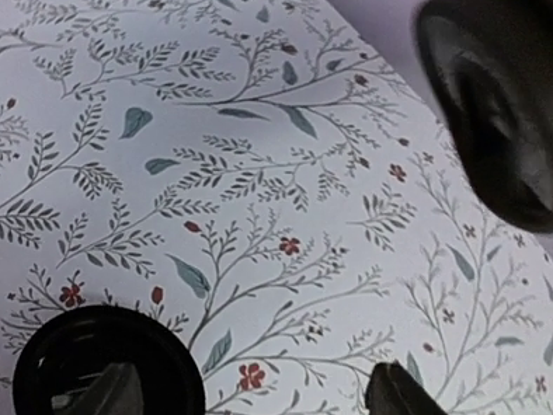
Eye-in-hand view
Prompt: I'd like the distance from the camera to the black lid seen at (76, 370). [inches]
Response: 8.1 inches

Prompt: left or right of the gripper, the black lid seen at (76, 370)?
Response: left

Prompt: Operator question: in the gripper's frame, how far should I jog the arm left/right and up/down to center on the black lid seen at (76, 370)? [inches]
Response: left: 3.4 inches, down: 3.9 inches

